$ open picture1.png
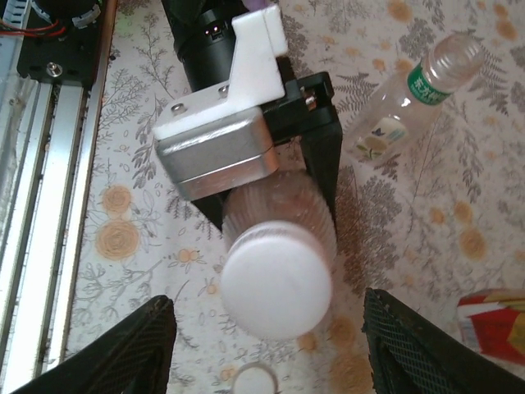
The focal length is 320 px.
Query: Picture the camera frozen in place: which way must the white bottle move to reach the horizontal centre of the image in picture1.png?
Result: left
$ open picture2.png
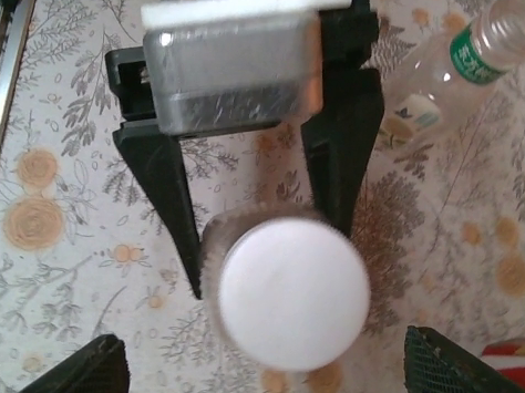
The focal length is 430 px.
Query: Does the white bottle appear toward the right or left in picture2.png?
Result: right
